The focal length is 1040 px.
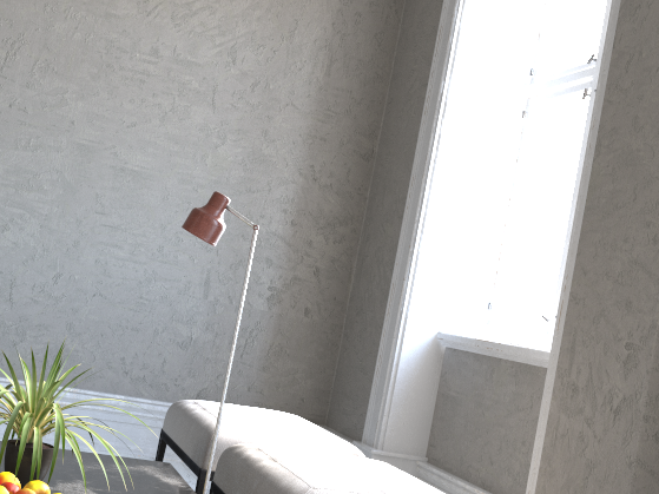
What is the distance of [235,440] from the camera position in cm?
342

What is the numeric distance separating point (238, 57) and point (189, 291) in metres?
1.26

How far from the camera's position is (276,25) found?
557 cm

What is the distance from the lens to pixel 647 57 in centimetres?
303

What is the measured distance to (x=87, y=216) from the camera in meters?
5.27

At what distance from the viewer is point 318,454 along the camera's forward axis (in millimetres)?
3044

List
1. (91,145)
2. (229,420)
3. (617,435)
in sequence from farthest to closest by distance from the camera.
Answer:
(91,145)
(229,420)
(617,435)

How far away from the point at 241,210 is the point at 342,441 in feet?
7.03

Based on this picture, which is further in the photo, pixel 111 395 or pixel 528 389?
pixel 111 395

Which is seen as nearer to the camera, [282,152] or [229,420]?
[229,420]

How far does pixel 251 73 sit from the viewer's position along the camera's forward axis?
5.53m

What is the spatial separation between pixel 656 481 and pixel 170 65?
3.51 meters

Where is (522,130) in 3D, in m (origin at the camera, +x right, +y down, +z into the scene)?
(0.93, -0.56, 5.01)

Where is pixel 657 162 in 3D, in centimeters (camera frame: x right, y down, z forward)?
(91, -24, 288)

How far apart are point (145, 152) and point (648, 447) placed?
10.9ft

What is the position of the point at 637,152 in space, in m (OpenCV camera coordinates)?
(0.89, -0.27, 2.99)

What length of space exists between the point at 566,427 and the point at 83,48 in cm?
331

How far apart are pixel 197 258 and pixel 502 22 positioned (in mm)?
1946

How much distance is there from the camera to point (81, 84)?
5.26 metres

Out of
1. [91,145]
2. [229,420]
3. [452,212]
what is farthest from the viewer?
[91,145]

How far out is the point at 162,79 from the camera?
17.7 ft

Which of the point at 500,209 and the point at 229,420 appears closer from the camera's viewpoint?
the point at 229,420

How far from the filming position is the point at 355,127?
225 inches
